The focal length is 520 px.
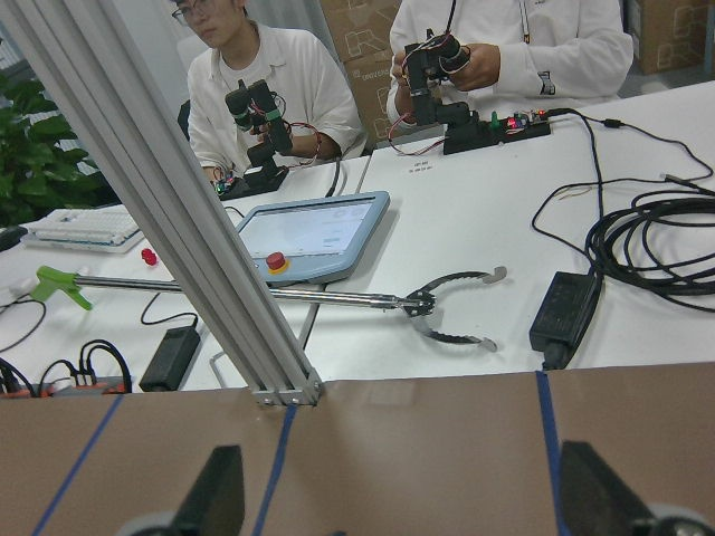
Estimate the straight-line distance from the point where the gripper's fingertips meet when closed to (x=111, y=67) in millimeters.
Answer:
293

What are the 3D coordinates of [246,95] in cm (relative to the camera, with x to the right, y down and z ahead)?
(-22.4, -34.0, 102.4)

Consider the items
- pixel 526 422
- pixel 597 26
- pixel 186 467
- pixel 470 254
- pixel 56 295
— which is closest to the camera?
pixel 526 422

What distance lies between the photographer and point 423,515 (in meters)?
0.397

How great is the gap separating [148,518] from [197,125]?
129.0 cm

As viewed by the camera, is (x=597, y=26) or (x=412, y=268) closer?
(x=412, y=268)

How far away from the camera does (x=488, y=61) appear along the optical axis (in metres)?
1.085

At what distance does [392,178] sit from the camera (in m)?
0.994

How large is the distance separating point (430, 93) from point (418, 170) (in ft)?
0.494

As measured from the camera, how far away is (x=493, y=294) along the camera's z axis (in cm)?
66.6

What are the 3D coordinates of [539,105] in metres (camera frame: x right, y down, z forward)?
(0.403, -0.366, 1.168)

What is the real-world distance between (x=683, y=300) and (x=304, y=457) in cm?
43.5

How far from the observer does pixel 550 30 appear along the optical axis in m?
1.156

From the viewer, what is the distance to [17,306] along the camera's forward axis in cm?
105.9

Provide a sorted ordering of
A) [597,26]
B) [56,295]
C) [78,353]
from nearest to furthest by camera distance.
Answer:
[78,353]
[56,295]
[597,26]

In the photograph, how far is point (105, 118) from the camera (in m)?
0.344

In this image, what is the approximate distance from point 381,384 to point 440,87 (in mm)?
820

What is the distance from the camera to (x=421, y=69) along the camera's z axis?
989mm

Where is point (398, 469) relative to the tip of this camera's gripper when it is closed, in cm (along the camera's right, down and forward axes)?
(2.0, 11.1, 27.3)

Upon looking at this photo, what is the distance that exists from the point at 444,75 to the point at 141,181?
2.575ft

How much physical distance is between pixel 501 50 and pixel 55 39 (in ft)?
3.258

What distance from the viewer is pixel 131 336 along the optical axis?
843 millimetres

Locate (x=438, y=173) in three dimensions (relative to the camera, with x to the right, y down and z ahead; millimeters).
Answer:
(145, -174, 955)

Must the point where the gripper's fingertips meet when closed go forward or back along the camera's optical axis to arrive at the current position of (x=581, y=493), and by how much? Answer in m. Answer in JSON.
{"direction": "back", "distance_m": 0.030}

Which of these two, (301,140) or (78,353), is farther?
(301,140)

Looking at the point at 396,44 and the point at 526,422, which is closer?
the point at 526,422

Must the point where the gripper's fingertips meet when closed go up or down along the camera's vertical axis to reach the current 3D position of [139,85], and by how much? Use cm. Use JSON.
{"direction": "up", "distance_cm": 17.6}
